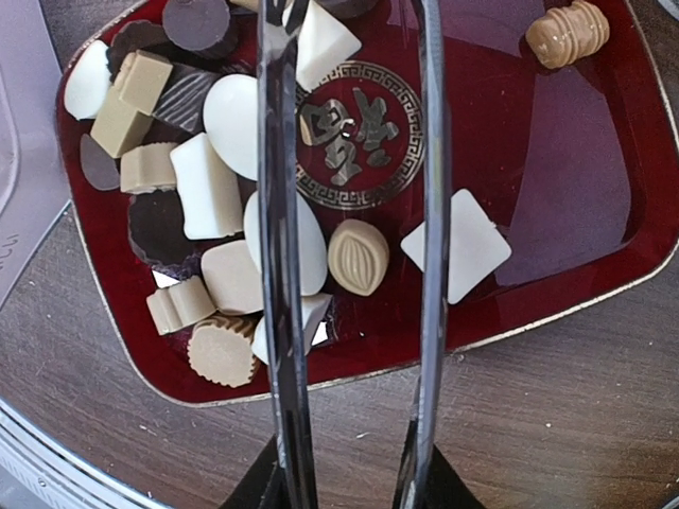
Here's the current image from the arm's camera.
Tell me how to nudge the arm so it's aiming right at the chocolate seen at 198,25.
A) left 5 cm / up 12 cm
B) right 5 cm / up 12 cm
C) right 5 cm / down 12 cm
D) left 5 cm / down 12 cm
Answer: A
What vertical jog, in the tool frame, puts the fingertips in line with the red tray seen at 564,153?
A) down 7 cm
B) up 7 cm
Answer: B
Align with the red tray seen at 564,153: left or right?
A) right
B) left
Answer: A
